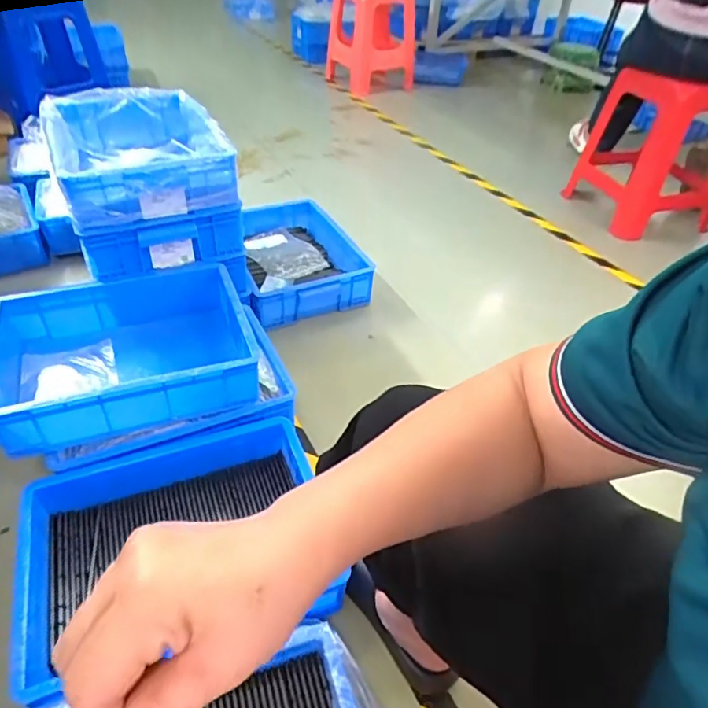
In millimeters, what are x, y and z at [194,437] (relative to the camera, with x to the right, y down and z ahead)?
(-269, 141, 895)

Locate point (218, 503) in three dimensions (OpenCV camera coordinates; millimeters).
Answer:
(-235, 259, 920)

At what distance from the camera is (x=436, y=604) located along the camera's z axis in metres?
0.438

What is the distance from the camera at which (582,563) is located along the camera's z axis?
409mm

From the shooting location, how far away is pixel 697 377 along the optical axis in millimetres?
233

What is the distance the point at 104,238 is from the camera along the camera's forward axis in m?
1.002

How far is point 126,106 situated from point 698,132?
6.414 feet

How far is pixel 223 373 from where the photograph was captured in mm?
872

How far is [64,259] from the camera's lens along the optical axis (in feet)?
5.017

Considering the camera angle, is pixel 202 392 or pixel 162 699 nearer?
pixel 162 699

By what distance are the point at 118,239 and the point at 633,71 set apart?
1.231m

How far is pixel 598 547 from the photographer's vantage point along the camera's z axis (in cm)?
40.2

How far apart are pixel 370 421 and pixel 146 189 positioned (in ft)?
2.401

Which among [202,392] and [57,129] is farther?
[57,129]

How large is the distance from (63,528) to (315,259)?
3.006 ft

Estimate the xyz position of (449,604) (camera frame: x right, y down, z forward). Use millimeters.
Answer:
(79, 207, 437)

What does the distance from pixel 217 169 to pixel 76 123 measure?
19.35 inches

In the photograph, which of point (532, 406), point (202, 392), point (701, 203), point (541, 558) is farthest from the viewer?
point (701, 203)

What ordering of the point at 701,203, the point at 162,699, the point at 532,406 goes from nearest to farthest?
the point at 162,699 → the point at 532,406 → the point at 701,203

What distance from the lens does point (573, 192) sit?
5.975 feet

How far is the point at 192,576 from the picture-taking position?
0.219m

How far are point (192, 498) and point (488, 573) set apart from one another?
610 mm
